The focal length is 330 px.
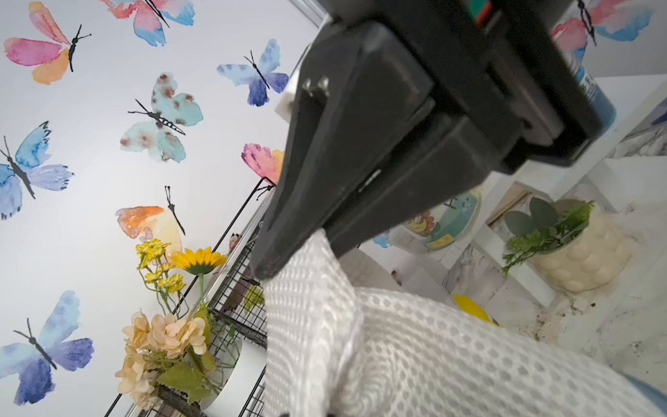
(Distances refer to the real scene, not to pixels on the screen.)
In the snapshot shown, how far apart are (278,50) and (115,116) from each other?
33.0 centimetres

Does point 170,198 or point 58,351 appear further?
point 170,198

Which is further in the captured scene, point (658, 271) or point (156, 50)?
point (156, 50)

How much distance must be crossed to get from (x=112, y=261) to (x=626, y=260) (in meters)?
0.696

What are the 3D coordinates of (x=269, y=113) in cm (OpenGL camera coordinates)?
(-12.5, 16.6, -63.8)

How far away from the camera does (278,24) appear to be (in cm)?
69.3

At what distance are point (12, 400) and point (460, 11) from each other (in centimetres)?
58.5

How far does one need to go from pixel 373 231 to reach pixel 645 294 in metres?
0.499

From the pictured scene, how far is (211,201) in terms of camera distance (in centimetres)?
54.7

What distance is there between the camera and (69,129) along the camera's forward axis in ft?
1.542

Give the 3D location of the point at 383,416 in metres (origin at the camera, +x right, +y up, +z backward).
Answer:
(0.014, -0.057, -0.093)

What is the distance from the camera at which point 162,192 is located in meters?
0.512

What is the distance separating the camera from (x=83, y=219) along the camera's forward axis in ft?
1.475

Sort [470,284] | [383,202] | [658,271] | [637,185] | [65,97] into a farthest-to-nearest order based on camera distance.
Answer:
[470,284] → [637,185] → [65,97] → [658,271] → [383,202]

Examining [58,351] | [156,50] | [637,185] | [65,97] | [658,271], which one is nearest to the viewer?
[58,351]

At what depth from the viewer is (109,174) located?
1.579 feet

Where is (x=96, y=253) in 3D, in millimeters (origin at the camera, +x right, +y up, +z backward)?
(-348, -62, -446)

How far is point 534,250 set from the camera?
0.442 meters

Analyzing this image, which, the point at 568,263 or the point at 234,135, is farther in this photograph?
the point at 234,135

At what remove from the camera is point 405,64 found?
0.068 meters

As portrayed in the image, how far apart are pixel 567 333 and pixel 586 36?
0.428 meters

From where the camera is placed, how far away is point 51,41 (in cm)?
48.7

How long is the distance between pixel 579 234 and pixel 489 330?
41.4cm
